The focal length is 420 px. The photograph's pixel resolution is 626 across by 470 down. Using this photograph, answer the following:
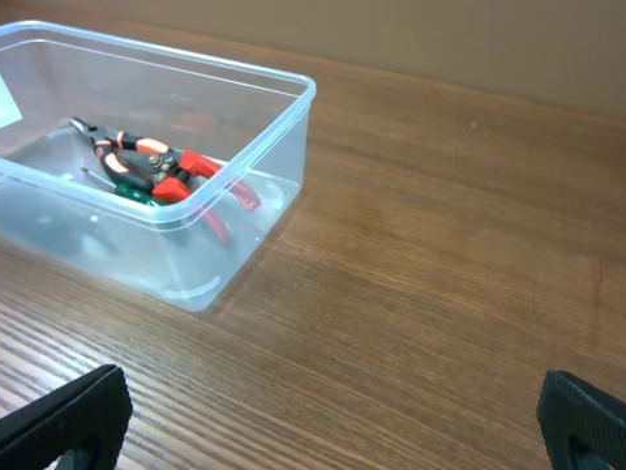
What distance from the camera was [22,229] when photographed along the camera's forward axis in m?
0.32

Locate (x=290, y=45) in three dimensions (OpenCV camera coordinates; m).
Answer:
(-0.034, -0.291, 0.649)

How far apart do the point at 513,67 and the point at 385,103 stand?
0.585ft

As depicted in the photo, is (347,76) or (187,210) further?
(347,76)

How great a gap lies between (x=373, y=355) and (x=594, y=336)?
152mm

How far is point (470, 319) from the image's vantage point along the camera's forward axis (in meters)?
0.29

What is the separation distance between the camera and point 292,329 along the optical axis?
28.0cm

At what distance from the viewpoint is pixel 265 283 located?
0.31 m

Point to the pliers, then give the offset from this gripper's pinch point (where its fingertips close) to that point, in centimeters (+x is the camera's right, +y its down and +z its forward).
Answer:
(162, 165), offset (-13.8, -9.7, 28.8)

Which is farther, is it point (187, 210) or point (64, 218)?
point (64, 218)

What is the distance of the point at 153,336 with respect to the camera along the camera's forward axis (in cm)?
27.6

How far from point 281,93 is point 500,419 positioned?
0.911 feet

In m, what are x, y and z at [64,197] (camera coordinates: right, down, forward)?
(-0.139, -0.021, 0.243)

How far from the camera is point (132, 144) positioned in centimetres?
41.3

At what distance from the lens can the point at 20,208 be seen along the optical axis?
0.950ft

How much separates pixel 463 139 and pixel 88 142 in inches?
15.68

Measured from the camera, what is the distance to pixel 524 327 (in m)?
0.28

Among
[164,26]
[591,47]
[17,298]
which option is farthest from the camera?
[164,26]
